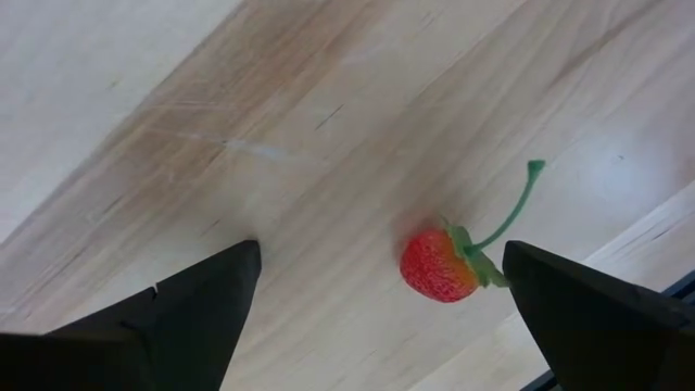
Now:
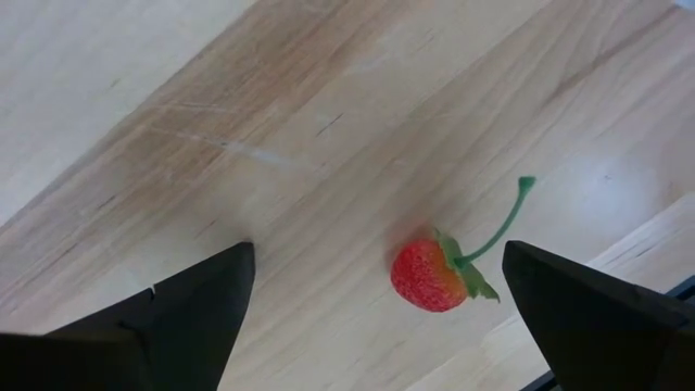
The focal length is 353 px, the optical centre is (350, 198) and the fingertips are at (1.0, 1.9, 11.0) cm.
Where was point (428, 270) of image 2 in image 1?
[437, 261]
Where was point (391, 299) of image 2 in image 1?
[401, 290]
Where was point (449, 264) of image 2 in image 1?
[458, 253]
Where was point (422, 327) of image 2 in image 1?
[434, 318]
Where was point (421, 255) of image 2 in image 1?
[430, 245]
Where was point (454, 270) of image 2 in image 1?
[464, 260]
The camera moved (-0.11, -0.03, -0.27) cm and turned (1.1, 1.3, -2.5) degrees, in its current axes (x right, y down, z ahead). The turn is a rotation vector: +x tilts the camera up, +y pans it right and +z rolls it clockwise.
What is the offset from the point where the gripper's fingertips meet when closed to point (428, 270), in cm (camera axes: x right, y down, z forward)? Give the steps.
In image 1: (437, 261)
Lens distortion: small
Without the rotation = (437, 261) rotated by (-1.1, -1.3, 2.5) degrees = (426, 271)
Parallax in x = 426 - 428 = -2 px, too small to triangulate
Depth ~ 10.7 cm
Right of the camera = (x - centre x) * depth / focal length = (428 - 350) * 10.7 / 353 = 2.4 cm
Down from the camera = (y - centre y) * depth / focal length = (270 - 198) * 10.7 / 353 = 2.2 cm
Offset = (right, down, depth) - fingertips = (2.4, 2.2, 10.7) - (1.0, 1.9, 11.0) = (1.4, 0.3, -0.3) cm
Is that point where the fingertips would close? yes
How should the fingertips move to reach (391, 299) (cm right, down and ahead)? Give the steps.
In image 1: (401, 290)
Lens distortion: small
Without the rotation = (401, 290) rotated by (-1.1, -1.3, 2.5) degrees = (389, 299)
Parallax in x = 389 - 391 = -2 px, too small to triangulate
Depth ~ 12.3 cm
Right of the camera = (x - centre x) * depth / focal length = (391 - 350) * 12.3 / 353 = 1.4 cm
Down from the camera = (y - centre y) * depth / focal length = (299 - 198) * 12.3 / 353 = 3.5 cm
Offset = (right, down, depth) - fingertips = (1.4, 3.5, 12.3) - (1.0, 1.9, 11.0) = (0.4, 1.6, 1.3) cm
Is that point where the fingertips would close? no
